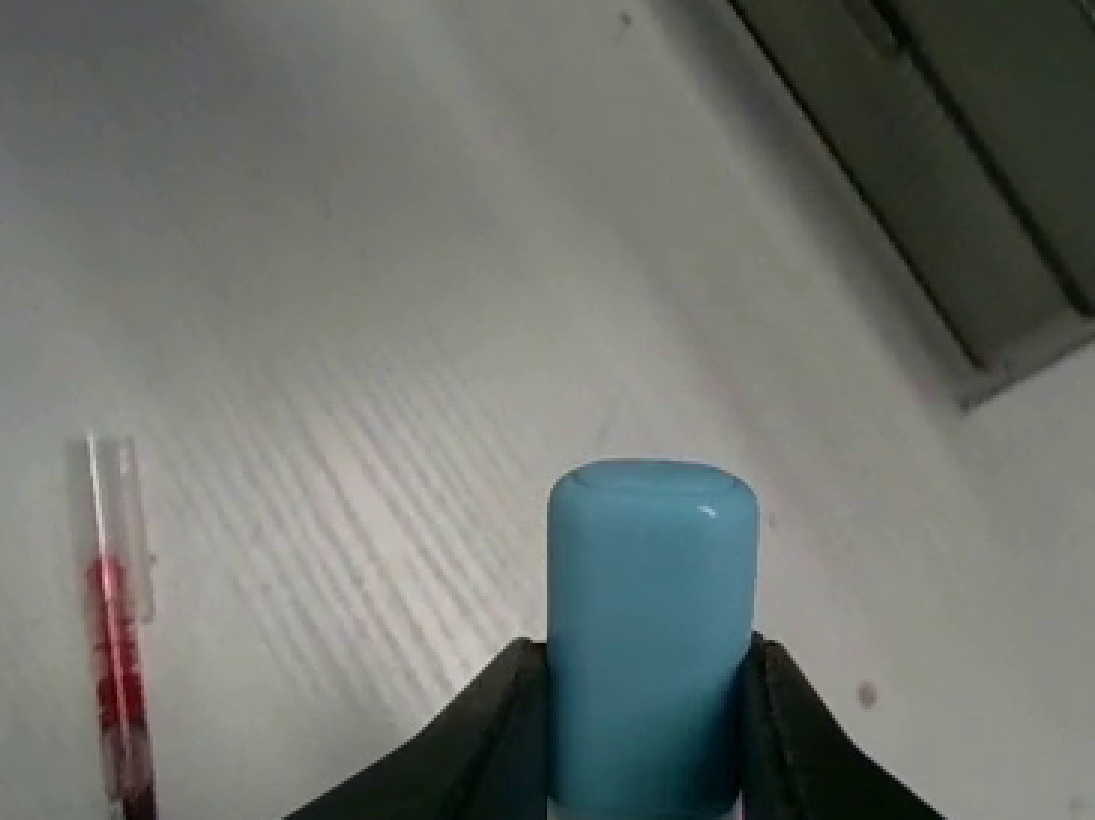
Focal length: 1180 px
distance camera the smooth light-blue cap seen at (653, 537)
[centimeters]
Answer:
12.9
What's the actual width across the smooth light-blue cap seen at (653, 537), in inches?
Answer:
0.9
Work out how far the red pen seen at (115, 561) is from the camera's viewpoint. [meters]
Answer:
0.269
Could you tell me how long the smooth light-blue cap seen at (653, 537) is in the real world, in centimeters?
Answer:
4.2
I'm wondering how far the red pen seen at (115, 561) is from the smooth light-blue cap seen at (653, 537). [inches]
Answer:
7.5
